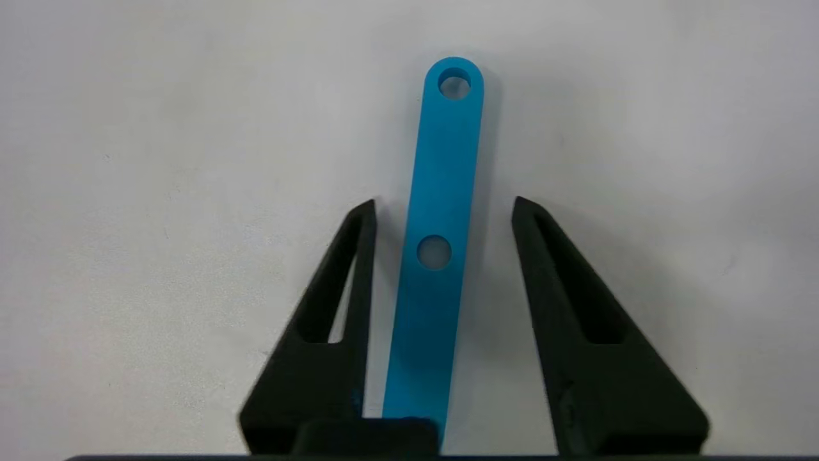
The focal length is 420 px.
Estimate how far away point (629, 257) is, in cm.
11.8
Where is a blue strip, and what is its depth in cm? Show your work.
Pixel: (427, 305)
Edges: (405, 241), (466, 248)
Apparent size = sqrt((466 - 405)^2 + (248 - 241)^2) = 61 px
Actual size ≈ 1.7 cm
Distance = focal length * actual size / apparent size = 420 * 1.7 / 61 = 11.7 cm
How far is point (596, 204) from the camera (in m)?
0.119
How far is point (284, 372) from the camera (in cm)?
8.2
